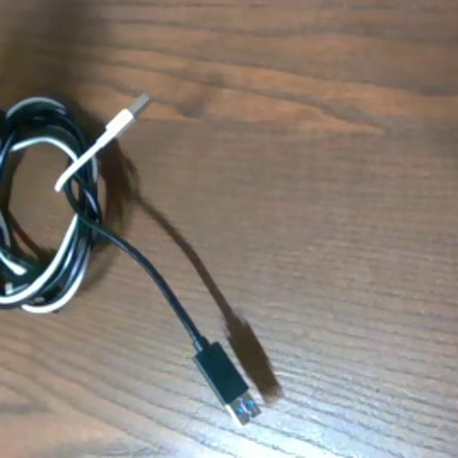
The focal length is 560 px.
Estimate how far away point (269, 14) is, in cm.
30.5
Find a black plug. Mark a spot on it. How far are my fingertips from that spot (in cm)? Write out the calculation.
Where the fingertips would meet: pixel (204, 416), depth ~ 9.5 cm
Black plug: pixel (228, 383), depth ~ 26.7 cm
Forward = object depth - fingertip depth = 26.7 - 9.5 = 17.2 cm
Right of the fingertips ~ 1.1 cm
Down from the fingertips ~ 4.7 cm
Distance = sqrt(forward**2 + right**2 + down**2) = sqrt(17.2**2 + 1.1**2 + 4.7**2) = 17.9 cm
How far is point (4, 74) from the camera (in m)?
0.389
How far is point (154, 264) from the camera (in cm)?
31.3
